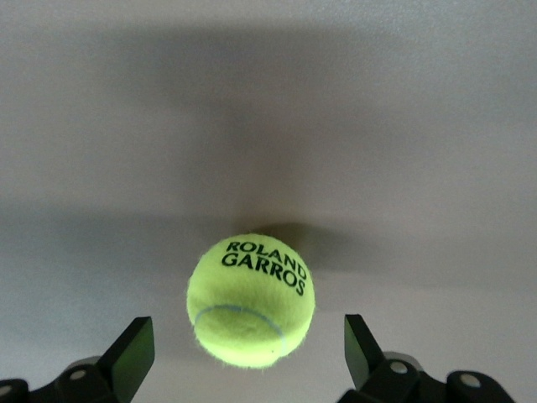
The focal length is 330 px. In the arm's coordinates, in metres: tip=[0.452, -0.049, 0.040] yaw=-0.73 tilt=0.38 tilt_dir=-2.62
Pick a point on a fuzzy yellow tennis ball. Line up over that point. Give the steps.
Fuzzy yellow tennis ball: pixel (250, 295)
Where the gripper would land: (248, 321)
Offset right in the image ≈ 0.003 m
Offset up in the image ≈ 0.025 m
Image right, in the arm's axes = (cos(yaw), sin(yaw)) = (cos(-0.73), sin(-0.73)) = (0.745, -0.667)
Image up, in the arm's axes = (-sin(yaw), cos(yaw)) = (0.667, 0.745)
Move = offset right · image right + offset up · image up = 0.003 · (0.745, -0.667) + 0.025 · (0.667, 0.745) = (0.019, 0.017) m
New position = tip + move = (0.452, -0.049) + (0.019, 0.017) = (0.471, -0.032) m
Length of the move = √(0.019² + 0.017²) = 0.025 m
Already lined up (within 0.02 m)? 0.025 ≥ 0.02, so no
